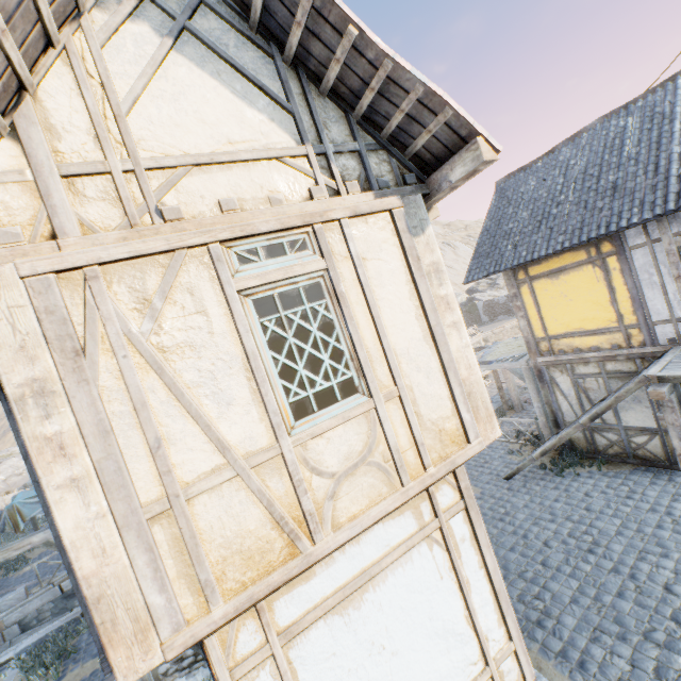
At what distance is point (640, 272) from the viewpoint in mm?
7594

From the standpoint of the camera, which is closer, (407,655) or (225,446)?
(225,446)

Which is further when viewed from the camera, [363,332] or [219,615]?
[363,332]

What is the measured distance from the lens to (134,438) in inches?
99.3

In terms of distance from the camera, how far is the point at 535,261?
927 cm

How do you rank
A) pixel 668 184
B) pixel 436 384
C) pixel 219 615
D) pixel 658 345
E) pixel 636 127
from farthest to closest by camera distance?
pixel 636 127, pixel 658 345, pixel 668 184, pixel 436 384, pixel 219 615

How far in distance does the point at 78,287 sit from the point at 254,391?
1500 millimetres

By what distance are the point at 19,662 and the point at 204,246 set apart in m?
13.9

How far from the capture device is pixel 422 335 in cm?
375

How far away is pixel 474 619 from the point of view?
3793 mm

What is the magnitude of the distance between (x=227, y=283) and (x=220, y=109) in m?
1.71

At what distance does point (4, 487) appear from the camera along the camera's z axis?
2639 centimetres

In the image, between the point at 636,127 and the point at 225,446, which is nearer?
the point at 225,446

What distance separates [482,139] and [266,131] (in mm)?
2154

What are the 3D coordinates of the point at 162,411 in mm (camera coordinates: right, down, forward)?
(-1370, 544, 2617)

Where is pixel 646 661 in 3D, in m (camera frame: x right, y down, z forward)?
(4.30, 4.51, 4.79)

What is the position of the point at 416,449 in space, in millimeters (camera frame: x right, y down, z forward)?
(792, 1135, 3543)

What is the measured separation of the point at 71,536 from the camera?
2.31 meters

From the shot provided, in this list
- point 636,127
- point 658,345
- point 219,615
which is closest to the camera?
point 219,615

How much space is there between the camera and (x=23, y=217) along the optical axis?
8.13ft

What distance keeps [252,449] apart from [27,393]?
62.6 inches

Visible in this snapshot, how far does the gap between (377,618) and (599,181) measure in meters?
10.2

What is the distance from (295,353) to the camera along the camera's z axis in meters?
3.11
